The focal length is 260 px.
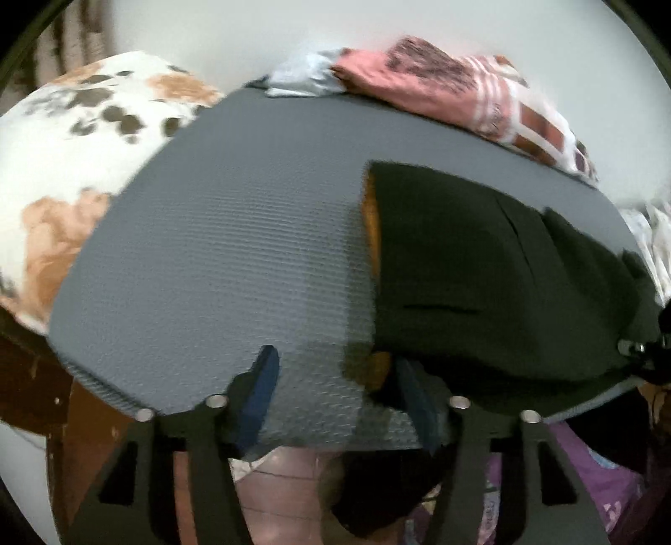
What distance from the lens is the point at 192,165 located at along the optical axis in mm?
255

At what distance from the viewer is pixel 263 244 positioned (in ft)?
0.66

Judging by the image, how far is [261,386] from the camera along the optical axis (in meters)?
0.10

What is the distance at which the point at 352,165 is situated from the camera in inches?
10.69

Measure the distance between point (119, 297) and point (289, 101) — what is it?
41.6 cm

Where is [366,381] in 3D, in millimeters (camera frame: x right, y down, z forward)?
(19, 61, 152)

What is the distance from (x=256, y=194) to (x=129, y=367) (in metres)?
0.19

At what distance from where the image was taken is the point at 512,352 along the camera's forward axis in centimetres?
12.2

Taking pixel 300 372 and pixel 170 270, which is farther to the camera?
pixel 170 270

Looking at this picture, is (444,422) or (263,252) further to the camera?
(263,252)

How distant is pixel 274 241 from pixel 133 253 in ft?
0.46

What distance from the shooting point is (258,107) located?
35.9 centimetres

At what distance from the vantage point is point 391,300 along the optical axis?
0.14 metres

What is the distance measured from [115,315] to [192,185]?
158mm

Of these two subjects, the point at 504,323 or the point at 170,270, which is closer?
the point at 504,323

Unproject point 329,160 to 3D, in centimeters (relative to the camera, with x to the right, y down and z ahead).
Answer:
(-0.7, -14.0, 27.2)

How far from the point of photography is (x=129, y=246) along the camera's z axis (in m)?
0.19
